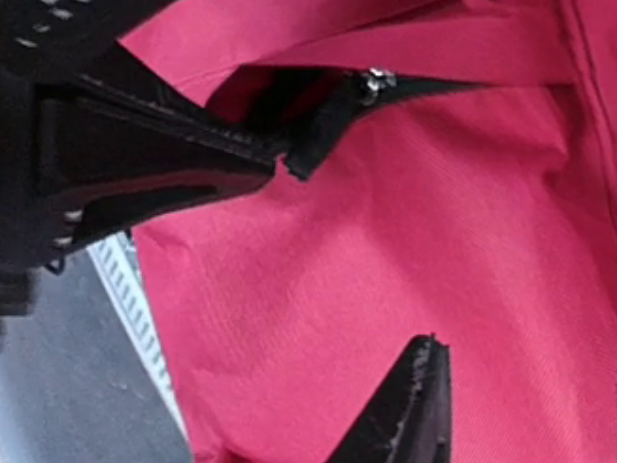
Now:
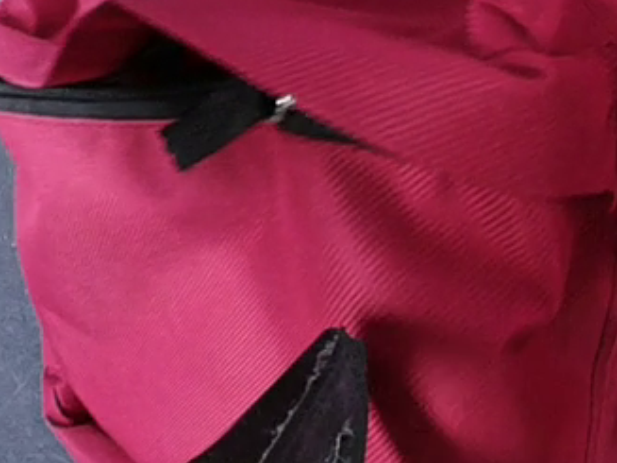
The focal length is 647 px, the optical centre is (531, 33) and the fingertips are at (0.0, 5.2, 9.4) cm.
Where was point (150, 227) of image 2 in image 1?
[287, 234]
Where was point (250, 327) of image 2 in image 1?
[379, 288]
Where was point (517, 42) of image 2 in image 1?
[494, 5]
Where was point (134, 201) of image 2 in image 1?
[274, 216]
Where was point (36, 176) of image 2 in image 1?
[189, 236]
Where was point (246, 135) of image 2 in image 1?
[351, 125]
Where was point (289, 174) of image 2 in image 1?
[383, 139]
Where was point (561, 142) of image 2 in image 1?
[535, 51]
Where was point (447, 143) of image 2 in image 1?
[473, 64]
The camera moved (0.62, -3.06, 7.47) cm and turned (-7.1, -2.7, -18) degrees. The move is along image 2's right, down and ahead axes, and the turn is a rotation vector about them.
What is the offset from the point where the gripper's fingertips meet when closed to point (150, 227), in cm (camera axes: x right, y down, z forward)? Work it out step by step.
Match in image 1: (287, 234)
Lens distortion: too large to triangulate
Depth ≈ 13.3 cm
Right of the camera ≈ -9.2 cm
Down from the camera ≈ 4.7 cm
Offset = (right, down, depth) − fingertips = (-9.2, 4.7, 13.3) − (0.0, 5.2, 9.4) = (-9.2, -0.5, 3.9) cm
Is that point where the fingertips would close? no
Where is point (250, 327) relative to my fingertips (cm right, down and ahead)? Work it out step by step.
Match in image 1: (379, 288)
Lens distortion: too large to triangulate
Depth ≈ 12.7 cm
Right of the camera ≈ -6.4 cm
Down from the camera ≈ 6.7 cm
Offset = (right, down, depth) − fingertips = (-6.4, 6.7, 12.7) − (0.0, 5.2, 9.4) = (-6.4, 1.5, 3.3) cm
Is that point where the fingertips would close? no
